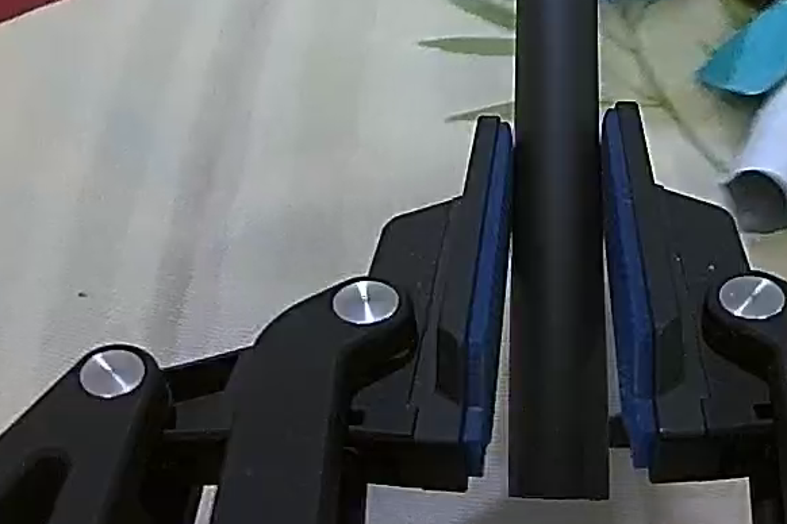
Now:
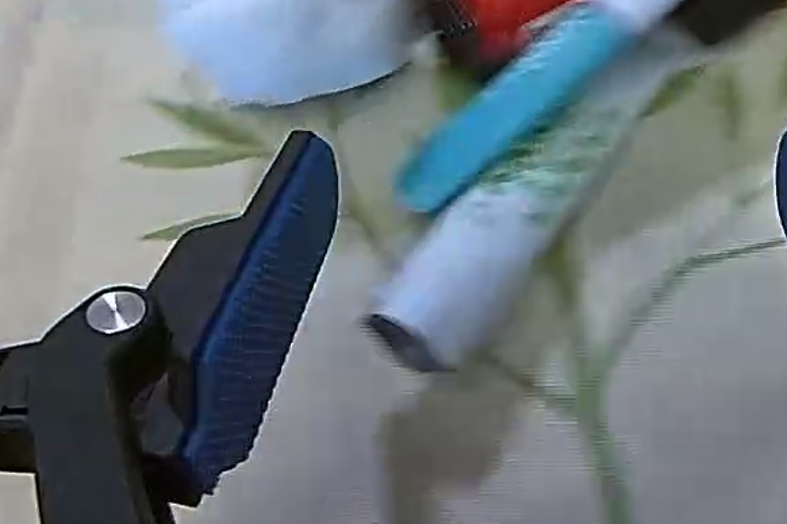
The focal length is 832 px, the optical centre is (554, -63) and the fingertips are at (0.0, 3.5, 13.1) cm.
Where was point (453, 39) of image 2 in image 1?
out of view
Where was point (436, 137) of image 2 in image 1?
[735, 37]
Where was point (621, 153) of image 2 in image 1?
out of view
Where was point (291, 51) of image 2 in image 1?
out of view
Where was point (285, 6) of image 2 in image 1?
out of view
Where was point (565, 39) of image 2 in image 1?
out of view
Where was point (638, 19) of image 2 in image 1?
out of view
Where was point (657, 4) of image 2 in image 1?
out of view
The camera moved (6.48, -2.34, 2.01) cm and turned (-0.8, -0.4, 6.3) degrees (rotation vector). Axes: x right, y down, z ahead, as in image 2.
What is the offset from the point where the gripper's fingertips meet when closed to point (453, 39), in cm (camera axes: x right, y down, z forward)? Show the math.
Match in image 1: out of view, so can't triangulate
Depth: about 16.1 cm
Right of the camera = (x - centre x) * depth / focal length = (453 - 554) * 16.1 / 832 = -2.0 cm
Down from the camera = (y - centre y) * depth / focal length = (39 - (-63)) * 16.1 / 832 = 2.0 cm
From the fingertips = (right, down, depth) - fingertips = (-2.0, 2.0, 16.1) - (0.0, 3.5, 13.1) = (-2.0, -1.5, 3.0) cm
Would closing now pinch that exact spot? no
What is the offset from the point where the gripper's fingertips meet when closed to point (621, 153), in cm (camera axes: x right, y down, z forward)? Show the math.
Match in image 1: out of view, so can't triangulate
Depth: about 16.0 cm
Right of the camera = (x - centre x) * depth / focal length = (621 - 554) * 16.0 / 832 = 1.3 cm
Down from the camera = (y - centre y) * depth / focal length = (153 - (-63)) * 16.0 / 832 = 4.2 cm
From the fingertips = (right, down, depth) - fingertips = (1.3, 4.2, 16.0) - (0.0, 3.5, 13.1) = (1.3, 0.7, 2.9) cm
Would closing now pinch that exact spot? no
